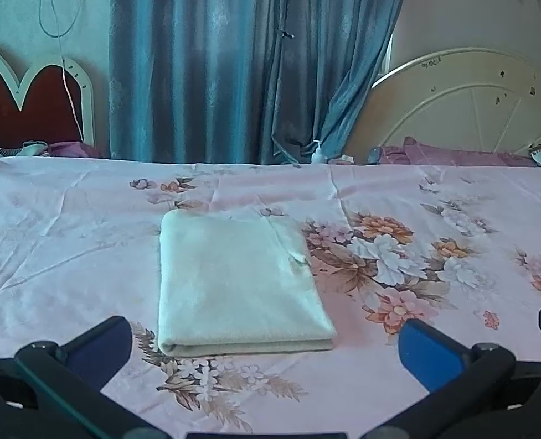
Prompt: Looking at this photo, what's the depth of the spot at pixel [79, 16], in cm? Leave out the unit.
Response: 163.6

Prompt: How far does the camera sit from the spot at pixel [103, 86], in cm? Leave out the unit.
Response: 178.0

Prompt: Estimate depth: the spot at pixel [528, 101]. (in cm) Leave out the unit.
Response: 203.7

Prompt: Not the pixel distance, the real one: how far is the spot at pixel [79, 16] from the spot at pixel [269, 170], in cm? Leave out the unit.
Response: 145.4

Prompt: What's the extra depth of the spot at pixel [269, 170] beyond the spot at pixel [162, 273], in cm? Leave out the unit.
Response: 40.8

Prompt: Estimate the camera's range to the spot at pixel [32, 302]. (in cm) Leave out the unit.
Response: 43.0

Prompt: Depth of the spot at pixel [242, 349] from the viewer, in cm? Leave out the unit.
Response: 39.9

